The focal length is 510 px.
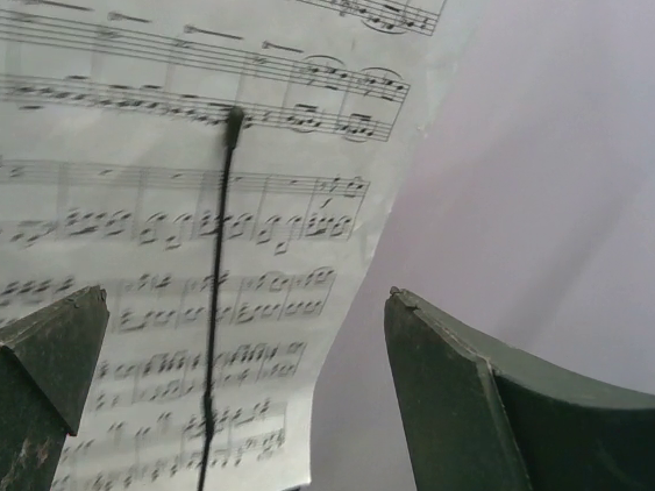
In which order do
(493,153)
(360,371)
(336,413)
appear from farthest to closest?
(336,413) → (360,371) → (493,153)

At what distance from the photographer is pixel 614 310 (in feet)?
1.232

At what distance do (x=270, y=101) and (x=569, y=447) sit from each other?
0.470 feet

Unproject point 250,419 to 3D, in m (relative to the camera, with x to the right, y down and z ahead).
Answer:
(-0.039, 0.086, 0.248)

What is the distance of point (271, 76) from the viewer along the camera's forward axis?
17.1cm

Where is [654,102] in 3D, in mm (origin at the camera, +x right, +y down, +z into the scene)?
(210, -93, 350)

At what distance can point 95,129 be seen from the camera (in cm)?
14.8

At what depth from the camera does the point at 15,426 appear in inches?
3.56

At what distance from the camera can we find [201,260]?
19.2 cm

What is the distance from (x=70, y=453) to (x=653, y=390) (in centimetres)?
35.8

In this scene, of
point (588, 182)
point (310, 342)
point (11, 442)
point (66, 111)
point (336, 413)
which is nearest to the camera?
point (11, 442)

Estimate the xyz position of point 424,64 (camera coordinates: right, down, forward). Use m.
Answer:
(0.037, -0.071, 0.202)

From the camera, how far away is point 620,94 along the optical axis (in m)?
0.362

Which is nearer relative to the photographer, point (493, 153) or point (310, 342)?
point (310, 342)

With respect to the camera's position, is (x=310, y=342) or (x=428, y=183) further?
(x=428, y=183)

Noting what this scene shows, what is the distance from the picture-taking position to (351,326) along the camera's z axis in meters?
0.621

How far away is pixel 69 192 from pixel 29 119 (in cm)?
2.6

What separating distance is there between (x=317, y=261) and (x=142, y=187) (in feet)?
0.282

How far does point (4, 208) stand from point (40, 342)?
0.066 m

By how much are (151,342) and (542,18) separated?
35.0cm

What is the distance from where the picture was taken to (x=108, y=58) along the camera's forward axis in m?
0.140

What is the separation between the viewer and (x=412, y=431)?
0.412 ft

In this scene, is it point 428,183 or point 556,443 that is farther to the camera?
point 428,183
